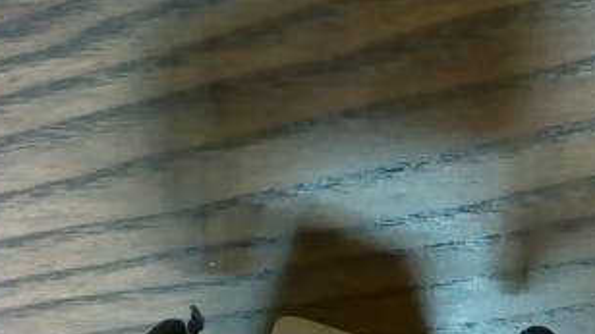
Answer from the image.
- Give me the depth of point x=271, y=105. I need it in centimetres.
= 9.6
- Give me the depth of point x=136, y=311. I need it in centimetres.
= 11.8
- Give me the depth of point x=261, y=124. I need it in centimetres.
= 9.8
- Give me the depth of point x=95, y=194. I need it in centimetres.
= 10.8
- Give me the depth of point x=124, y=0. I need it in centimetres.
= 9.3
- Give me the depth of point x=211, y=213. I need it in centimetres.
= 10.6
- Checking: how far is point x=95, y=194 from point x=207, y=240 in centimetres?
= 2.0
